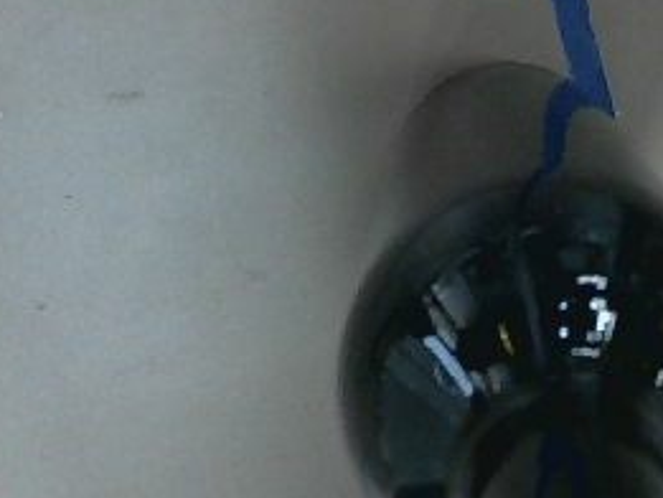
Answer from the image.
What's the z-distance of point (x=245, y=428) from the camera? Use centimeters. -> Around 37.4 cm.
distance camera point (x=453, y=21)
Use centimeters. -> Somewhere near 32.9 cm.
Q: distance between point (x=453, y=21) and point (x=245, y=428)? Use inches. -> Somewhere around 5.5 in.
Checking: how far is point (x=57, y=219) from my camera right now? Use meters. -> It's about 0.359 m away.
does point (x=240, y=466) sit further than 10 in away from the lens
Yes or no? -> Yes.
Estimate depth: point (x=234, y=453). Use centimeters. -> About 37.7 cm.
